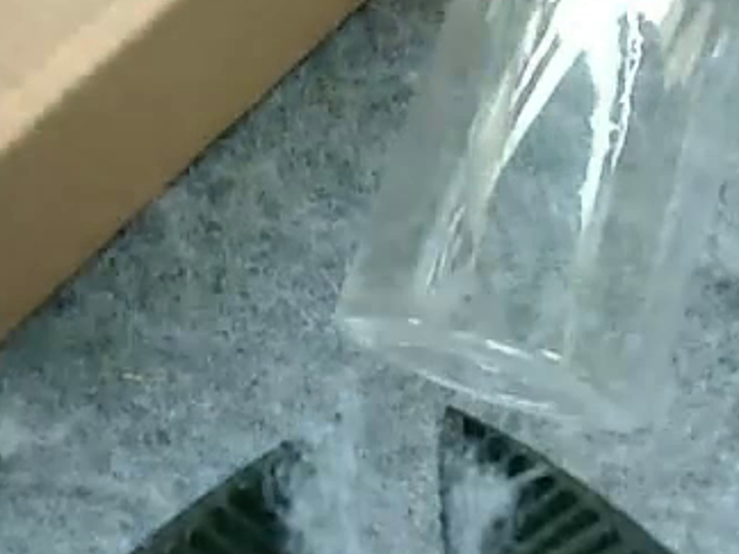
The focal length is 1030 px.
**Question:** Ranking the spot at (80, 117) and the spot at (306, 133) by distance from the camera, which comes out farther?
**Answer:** spot at (306, 133)

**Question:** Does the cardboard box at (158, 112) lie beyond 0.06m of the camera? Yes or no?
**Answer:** Yes.

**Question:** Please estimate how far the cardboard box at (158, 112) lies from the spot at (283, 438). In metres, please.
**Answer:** 0.049

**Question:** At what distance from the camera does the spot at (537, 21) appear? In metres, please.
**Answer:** 0.157

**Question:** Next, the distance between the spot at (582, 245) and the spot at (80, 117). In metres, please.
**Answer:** 0.071

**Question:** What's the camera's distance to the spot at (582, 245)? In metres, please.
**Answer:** 0.149

